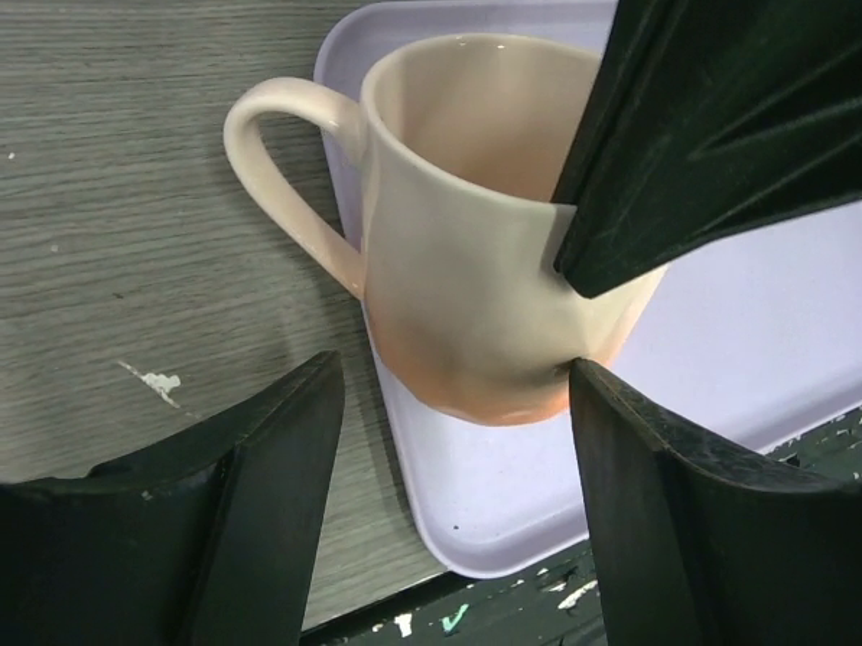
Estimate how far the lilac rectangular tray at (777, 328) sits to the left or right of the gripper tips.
16.7cm right
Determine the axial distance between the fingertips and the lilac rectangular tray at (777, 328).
9.5cm
